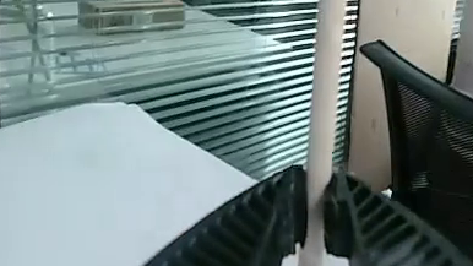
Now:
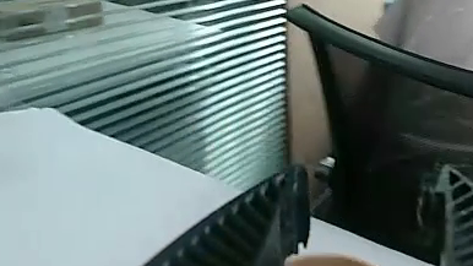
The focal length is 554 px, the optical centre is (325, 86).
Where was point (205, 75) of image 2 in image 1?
[273, 89]
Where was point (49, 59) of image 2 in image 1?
[135, 59]
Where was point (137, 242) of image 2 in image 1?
hidden
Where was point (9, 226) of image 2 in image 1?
[92, 209]
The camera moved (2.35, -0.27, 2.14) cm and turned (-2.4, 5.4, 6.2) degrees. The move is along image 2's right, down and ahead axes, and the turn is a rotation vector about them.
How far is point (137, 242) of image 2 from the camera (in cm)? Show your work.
Same point in image 1: hidden, so can't triangulate
Estimated depth ≈ 52.1 cm
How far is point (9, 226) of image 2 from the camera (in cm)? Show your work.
Same point in image 1: (92, 209)
Lens distortion: small
Without the rotation = (92, 209) rotated by (2.4, -5.4, -6.2) degrees = (45, 218)
Shift in x = 45 − 9 = 36 px
Pixels from centre = 45 − 325 = -280 px
Depth = (focal length × move right − pixels from centre × move ahead) / shift = (554 × 2.35 − (-280) × 2.14) / 36 = (1301.9 − (-599.2)) / 36 = 1901.1 / 36 = 52.8 cm
